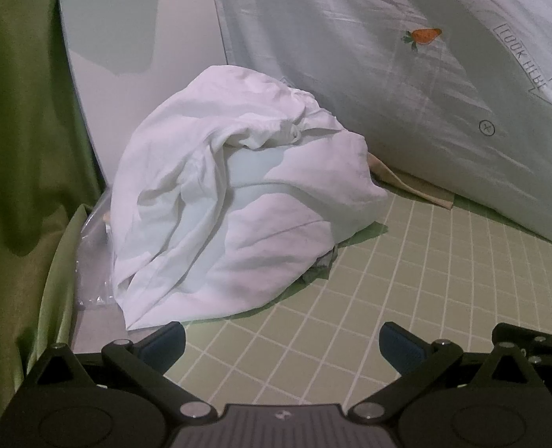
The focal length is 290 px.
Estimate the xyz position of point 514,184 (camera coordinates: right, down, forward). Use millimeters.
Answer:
(420, -83, 392)

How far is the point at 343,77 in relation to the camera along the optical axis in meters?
0.497

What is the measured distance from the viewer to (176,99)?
1.429 ft

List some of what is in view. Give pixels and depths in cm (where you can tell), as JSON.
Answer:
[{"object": "green grid mat", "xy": [420, 284], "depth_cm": 34.2}, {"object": "white board", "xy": [145, 47], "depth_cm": 48.1}, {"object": "clear plastic bag", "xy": [93, 252]}, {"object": "crumpled white garment", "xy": [227, 213], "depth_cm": 35.4}]

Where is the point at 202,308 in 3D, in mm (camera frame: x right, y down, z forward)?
(-86, 97, 325)

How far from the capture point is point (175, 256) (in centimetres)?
32.5

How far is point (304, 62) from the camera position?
53.3 cm

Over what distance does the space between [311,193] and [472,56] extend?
1.145 ft

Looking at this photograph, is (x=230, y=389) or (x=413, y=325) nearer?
(x=230, y=389)

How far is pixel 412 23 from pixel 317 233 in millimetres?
379

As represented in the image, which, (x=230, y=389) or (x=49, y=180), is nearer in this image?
(x=230, y=389)

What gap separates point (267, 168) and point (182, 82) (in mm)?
390

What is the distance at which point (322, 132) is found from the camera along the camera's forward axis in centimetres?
40.9

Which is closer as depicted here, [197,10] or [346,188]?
[346,188]

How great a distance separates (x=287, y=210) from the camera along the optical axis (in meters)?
0.352

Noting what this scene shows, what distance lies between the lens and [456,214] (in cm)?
46.8

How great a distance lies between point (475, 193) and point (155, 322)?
0.567 metres

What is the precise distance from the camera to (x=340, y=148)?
409 mm
